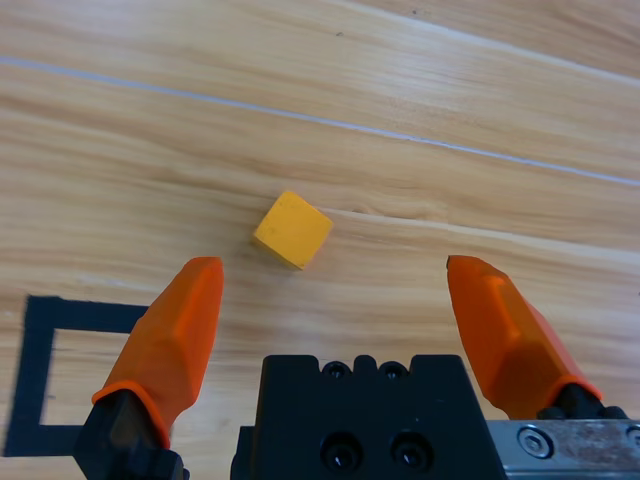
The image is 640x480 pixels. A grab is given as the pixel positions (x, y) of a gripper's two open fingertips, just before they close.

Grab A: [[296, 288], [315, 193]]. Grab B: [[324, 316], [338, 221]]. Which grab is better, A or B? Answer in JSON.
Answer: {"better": "A", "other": "slips"}

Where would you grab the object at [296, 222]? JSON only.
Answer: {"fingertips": [[252, 207], [323, 257]]}

